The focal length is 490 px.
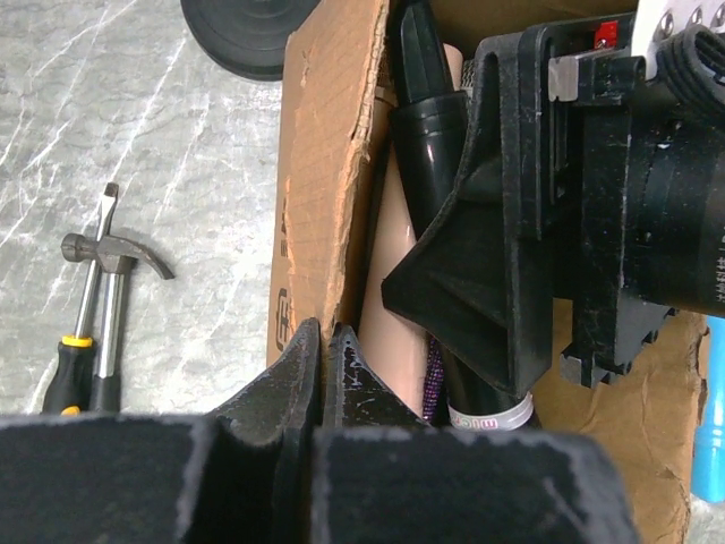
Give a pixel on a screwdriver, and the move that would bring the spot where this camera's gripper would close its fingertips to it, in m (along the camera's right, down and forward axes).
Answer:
(74, 363), offset (-0.167, 0.037, 0.144)

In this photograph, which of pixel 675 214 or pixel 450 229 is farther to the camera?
pixel 450 229

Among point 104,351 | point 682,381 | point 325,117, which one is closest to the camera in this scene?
point 325,117

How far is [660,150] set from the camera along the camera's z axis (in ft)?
0.388

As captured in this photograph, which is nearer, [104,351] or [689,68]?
[689,68]

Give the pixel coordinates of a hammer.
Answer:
[113,283]

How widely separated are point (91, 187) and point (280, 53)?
0.485ft

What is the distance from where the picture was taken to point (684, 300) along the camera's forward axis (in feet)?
0.402

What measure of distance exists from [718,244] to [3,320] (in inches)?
14.71

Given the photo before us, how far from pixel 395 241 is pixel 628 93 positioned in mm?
114

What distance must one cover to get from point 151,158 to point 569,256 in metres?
0.266

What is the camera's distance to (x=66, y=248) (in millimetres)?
288

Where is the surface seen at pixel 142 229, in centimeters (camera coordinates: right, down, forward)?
(-14.1, -2.7, 31.0)

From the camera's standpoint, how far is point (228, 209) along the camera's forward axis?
0.310 metres

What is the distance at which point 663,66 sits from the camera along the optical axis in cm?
11.1

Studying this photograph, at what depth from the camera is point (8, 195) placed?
12.19 inches

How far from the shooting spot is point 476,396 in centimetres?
20.4

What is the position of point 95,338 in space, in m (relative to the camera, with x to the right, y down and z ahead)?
(-0.170, 0.042, 0.306)

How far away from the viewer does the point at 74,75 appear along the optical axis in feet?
1.014
